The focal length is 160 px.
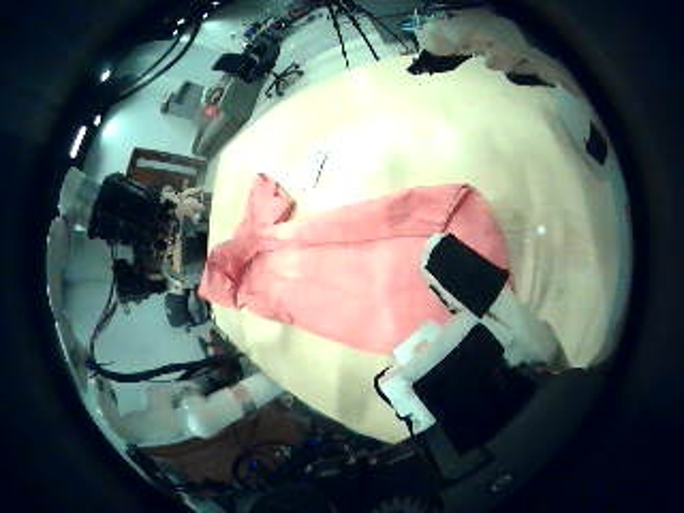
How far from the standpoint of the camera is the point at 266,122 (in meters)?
0.364

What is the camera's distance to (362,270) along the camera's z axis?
0.212m

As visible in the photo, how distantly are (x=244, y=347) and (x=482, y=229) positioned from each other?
0.628 meters

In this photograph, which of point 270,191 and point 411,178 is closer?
point 411,178

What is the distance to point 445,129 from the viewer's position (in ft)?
0.491

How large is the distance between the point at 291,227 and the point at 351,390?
297 mm

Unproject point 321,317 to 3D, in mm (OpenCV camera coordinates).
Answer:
(-21, 97, 229)

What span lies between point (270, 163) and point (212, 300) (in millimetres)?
369

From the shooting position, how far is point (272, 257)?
0.970 feet

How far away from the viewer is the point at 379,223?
0.176 m

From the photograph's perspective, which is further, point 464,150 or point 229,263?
point 229,263

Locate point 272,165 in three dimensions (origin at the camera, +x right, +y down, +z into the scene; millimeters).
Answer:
(-147, -201, 330)

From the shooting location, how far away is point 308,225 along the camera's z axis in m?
0.218

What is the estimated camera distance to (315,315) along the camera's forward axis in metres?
0.232

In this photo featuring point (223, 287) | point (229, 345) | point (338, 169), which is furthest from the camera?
point (229, 345)

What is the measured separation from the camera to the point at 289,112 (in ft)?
1.014

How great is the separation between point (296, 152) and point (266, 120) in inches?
9.34

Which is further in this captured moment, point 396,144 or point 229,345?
point 229,345

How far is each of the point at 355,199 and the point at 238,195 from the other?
15.27 inches

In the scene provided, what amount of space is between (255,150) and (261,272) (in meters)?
0.348

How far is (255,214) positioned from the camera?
13.97 inches

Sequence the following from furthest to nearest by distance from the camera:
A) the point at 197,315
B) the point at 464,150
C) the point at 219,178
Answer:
the point at 197,315 → the point at 219,178 → the point at 464,150

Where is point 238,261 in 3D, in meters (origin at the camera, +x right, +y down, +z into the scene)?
(-0.200, 0.020, 0.299)
